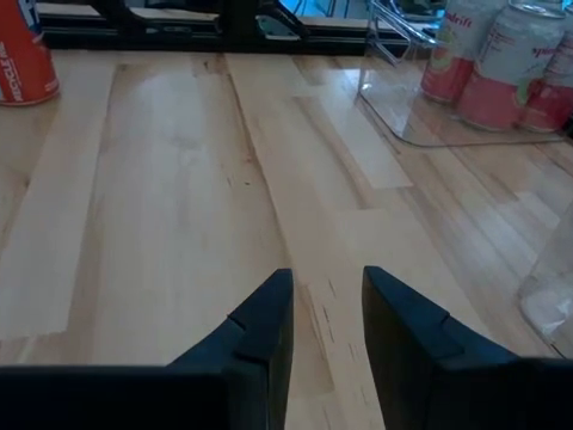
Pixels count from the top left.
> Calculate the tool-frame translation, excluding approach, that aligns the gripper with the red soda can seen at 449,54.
right: 18.2 centimeters, up: 7.5 centimeters
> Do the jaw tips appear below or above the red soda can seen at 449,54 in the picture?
below
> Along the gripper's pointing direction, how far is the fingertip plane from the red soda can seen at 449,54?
around 39.0 centimeters
